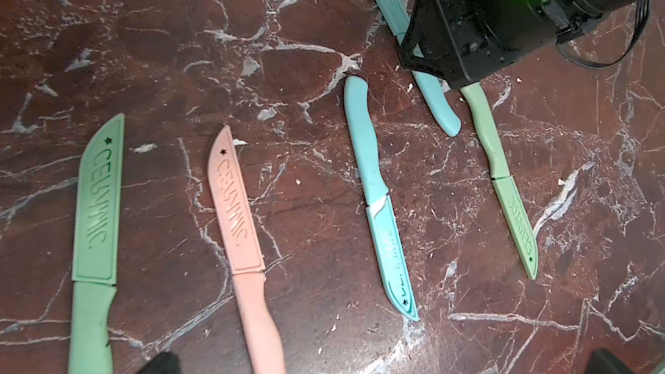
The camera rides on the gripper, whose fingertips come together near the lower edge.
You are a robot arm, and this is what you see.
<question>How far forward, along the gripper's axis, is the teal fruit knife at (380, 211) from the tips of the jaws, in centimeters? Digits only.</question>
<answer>17.8</answer>
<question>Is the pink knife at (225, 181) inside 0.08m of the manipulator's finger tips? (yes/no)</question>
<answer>no</answer>
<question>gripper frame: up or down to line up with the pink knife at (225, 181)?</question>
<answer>down</answer>
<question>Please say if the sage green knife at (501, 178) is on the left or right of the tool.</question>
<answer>right</answer>
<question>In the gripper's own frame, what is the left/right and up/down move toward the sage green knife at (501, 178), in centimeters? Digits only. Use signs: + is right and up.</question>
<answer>(10.4, -10.3)</answer>
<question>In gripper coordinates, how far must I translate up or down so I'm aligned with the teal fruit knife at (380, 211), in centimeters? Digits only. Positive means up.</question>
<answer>-9.1</answer>
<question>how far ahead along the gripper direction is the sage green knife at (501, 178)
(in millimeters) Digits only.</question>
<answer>237</answer>
